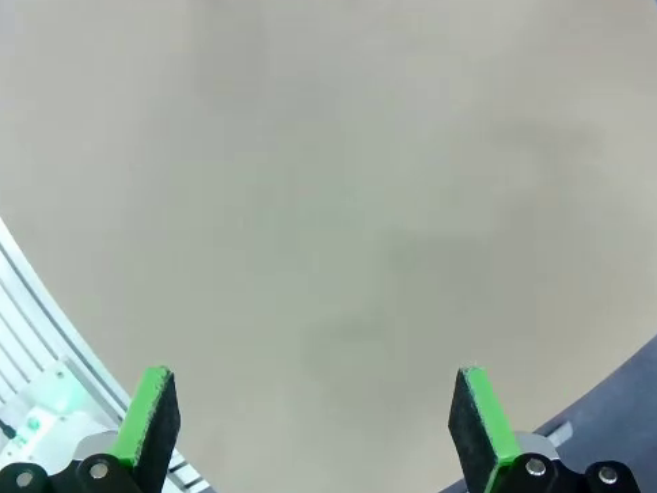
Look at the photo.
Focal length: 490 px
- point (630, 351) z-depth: 43cm.
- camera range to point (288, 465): 42cm.
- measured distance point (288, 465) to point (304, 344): 12cm.
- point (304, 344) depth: 40cm.
